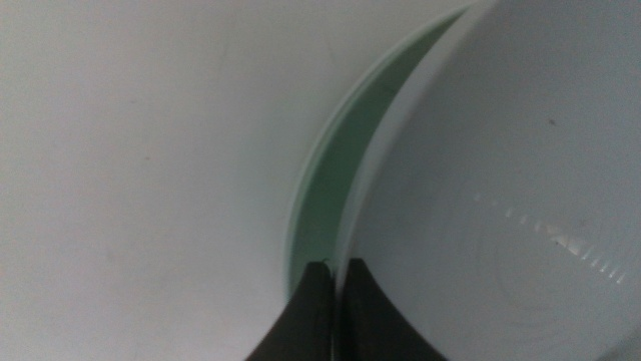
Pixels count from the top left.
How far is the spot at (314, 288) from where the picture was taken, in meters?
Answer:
It's 0.100 m away.
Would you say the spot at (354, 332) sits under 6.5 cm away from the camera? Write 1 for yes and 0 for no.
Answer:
0
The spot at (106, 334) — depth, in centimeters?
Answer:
Its depth is about 16.6 cm.
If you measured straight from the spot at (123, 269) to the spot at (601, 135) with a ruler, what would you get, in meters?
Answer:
About 0.162 m apart.
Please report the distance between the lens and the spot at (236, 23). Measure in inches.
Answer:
It's about 6.0 in away.
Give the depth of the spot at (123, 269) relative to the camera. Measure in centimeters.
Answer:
16.1 cm from the camera.
